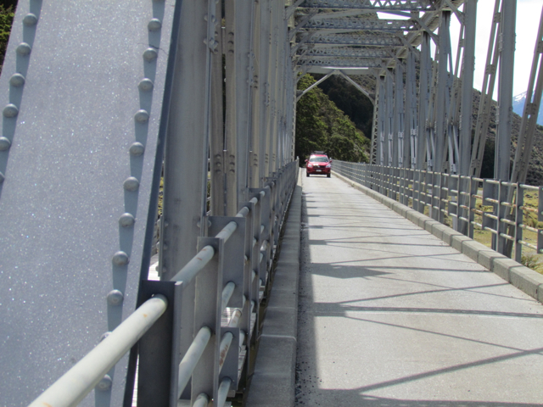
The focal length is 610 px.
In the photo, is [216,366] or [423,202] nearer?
[216,366]

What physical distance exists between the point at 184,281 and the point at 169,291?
5.4 inches

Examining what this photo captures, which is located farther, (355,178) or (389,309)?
(355,178)

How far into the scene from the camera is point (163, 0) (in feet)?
7.16

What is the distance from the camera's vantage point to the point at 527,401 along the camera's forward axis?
4.32m

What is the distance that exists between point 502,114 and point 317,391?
31.8 feet

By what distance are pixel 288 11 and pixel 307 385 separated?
16990 mm

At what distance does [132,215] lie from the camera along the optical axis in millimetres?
1948

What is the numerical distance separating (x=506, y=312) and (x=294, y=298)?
2455 mm

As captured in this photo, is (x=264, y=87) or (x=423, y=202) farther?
(x=423, y=202)

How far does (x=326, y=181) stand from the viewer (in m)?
41.6

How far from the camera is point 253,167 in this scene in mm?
7438

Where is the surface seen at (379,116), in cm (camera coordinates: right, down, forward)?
(807, -649, 4569)

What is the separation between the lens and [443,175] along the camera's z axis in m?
14.6

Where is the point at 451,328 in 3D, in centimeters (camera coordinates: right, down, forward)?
(183, 127, 621)

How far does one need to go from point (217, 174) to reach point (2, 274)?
3210 millimetres

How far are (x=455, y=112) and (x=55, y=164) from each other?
17.4 m

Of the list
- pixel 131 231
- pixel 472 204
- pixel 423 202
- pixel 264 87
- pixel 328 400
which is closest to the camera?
pixel 131 231

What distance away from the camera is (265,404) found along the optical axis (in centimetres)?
372

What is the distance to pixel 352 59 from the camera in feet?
135

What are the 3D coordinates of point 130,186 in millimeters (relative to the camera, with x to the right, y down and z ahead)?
(-457, -56, 1979)

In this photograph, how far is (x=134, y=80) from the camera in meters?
2.12

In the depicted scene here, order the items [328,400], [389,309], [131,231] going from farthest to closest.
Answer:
[389,309] → [328,400] → [131,231]
